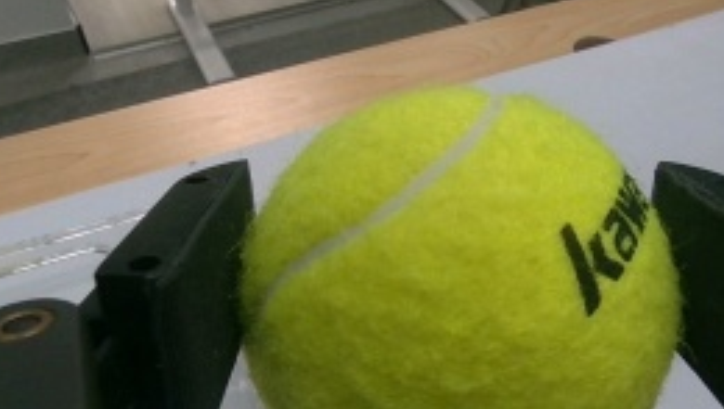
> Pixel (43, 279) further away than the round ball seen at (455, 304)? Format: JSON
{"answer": true}
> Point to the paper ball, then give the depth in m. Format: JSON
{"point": null, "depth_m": null}
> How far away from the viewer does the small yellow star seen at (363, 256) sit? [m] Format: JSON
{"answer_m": null}
